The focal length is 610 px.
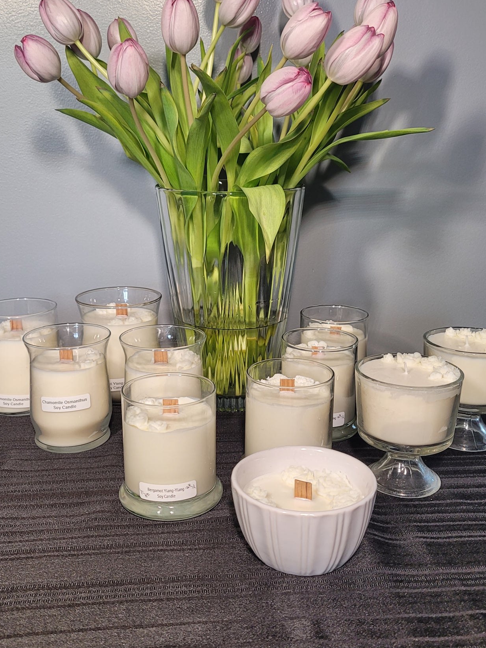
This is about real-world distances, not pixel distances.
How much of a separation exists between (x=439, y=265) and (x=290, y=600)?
78 centimetres

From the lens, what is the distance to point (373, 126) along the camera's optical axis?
3.54 feet

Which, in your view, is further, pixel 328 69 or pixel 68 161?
pixel 68 161

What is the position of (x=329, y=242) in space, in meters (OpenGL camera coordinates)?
(0.16, 0.15, -1.14)

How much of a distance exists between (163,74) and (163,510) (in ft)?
2.41

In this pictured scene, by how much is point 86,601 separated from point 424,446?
1.35ft

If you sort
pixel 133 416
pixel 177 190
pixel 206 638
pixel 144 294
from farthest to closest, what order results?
pixel 144 294, pixel 177 190, pixel 133 416, pixel 206 638

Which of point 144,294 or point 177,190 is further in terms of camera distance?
point 144,294

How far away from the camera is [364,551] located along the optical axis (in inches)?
25.4

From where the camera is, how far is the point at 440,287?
1189mm

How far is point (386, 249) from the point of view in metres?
1.15

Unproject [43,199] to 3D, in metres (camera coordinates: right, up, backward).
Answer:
(-0.36, 0.23, -1.10)

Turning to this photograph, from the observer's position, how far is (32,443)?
2.90 ft

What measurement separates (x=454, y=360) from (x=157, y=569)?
50cm

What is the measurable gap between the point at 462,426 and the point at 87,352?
56cm

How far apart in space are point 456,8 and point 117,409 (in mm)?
902

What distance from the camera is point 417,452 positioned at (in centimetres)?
74

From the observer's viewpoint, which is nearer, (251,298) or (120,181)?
(251,298)

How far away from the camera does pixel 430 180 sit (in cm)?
112

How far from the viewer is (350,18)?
1.03m

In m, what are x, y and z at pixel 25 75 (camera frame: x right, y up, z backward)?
(-0.38, 0.43, -1.04)

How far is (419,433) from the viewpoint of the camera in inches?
28.7

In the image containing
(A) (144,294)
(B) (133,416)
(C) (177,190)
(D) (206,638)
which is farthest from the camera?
(A) (144,294)
